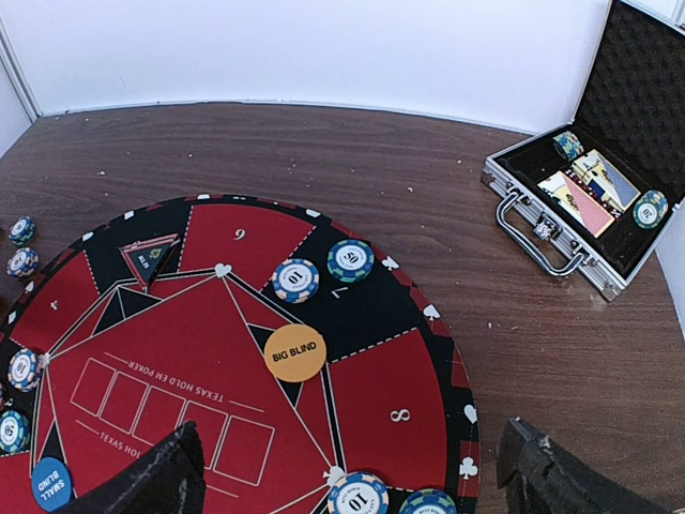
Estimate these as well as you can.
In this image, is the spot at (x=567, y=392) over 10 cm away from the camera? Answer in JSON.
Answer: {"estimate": true}
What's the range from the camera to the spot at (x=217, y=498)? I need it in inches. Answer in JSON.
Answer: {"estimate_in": 8.0}
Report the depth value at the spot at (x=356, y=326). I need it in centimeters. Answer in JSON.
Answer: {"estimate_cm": 29.0}
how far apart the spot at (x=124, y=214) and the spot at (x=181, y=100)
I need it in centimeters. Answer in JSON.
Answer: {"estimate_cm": 27.7}
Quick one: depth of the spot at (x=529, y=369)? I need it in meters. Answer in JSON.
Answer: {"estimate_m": 0.266}
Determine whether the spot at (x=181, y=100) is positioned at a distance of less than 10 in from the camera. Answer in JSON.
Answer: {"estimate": false}
